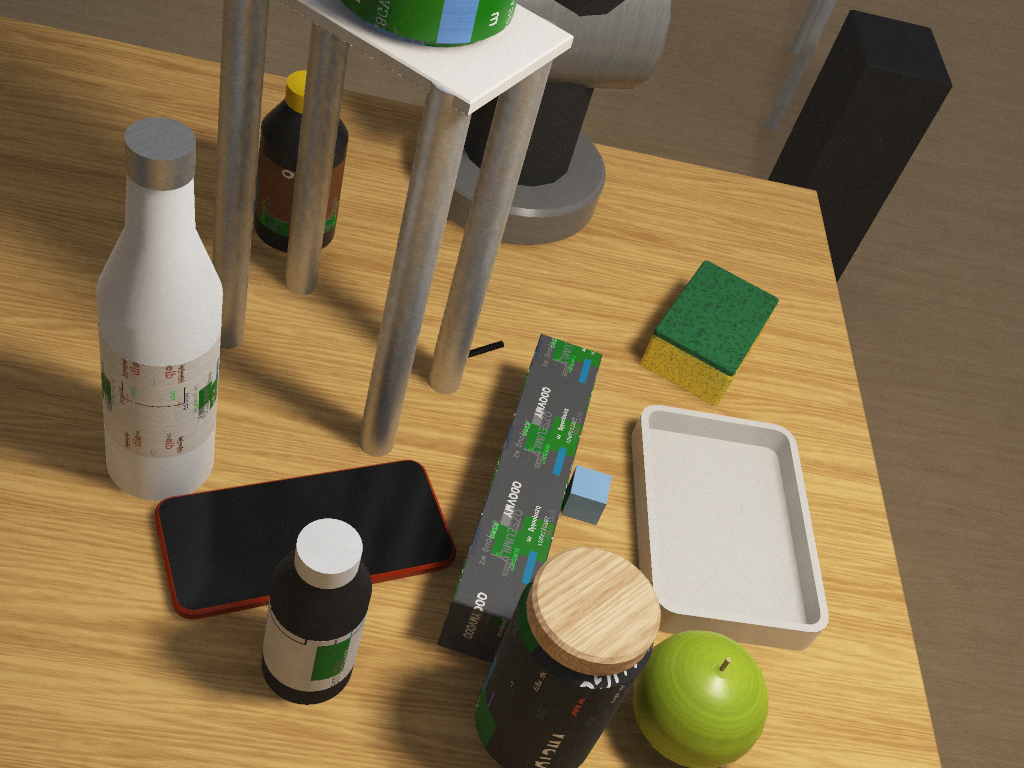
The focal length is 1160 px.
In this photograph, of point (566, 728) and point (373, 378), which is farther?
point (373, 378)

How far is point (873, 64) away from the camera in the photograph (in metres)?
1.794

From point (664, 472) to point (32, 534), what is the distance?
379 mm

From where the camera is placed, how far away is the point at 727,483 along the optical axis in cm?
75.6

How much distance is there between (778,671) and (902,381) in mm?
1580

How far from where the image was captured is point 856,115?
1.859m

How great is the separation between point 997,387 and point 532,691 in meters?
1.888

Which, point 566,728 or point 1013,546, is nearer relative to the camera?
point 566,728

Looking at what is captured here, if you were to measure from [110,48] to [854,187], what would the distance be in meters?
1.379

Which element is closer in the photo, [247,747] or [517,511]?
[247,747]

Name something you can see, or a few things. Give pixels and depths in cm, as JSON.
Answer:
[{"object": "bottle", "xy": [316, 614], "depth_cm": 53.6}, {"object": "jar", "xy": [567, 659], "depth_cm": 50.9}]

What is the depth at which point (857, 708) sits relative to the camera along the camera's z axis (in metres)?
0.667

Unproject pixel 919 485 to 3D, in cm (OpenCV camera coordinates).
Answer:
(69.2, 17.2, 196.9)

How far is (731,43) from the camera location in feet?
9.268

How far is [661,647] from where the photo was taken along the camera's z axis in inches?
23.90

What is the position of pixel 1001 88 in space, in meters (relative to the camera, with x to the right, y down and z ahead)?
(1.257, -0.759, 2.980)

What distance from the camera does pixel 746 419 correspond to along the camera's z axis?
77.2 centimetres

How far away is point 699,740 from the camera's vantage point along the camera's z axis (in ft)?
1.898
